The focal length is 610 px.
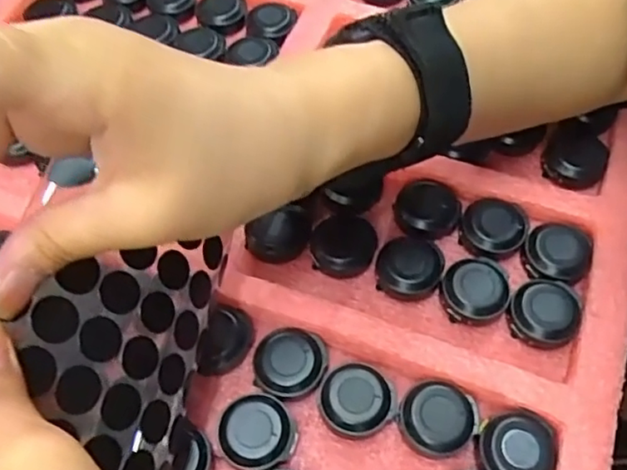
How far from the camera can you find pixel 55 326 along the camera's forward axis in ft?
0.579

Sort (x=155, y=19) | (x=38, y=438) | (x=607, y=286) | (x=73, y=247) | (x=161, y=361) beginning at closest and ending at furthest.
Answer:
1. (x=38, y=438)
2. (x=73, y=247)
3. (x=161, y=361)
4. (x=607, y=286)
5. (x=155, y=19)

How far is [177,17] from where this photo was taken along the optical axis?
0.365 meters

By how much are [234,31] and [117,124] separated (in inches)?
9.52

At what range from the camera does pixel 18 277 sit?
6.39 inches

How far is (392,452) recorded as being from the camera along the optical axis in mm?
241

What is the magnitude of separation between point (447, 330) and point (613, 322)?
0.068 metres

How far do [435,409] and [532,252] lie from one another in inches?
3.52

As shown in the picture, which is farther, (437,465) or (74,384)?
(437,465)

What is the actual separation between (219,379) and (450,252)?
0.122m

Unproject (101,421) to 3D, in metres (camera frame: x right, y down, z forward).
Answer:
(-0.063, 0.055, 0.180)

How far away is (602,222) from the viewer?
27.8 cm

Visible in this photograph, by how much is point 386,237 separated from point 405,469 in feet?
0.350

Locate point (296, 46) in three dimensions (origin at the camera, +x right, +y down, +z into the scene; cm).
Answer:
(-1.0, -10.6, 34.3)

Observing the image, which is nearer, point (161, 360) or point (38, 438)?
point (38, 438)

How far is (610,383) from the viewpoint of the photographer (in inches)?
9.46

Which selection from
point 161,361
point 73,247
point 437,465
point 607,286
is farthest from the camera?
point 607,286

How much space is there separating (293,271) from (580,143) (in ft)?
0.525

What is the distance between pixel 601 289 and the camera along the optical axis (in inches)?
10.30

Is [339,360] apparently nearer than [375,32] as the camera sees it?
No

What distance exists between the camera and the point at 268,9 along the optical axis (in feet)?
1.171

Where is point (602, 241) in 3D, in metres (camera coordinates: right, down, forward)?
(0.130, 0.003, 0.274)

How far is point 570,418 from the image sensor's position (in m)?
0.234
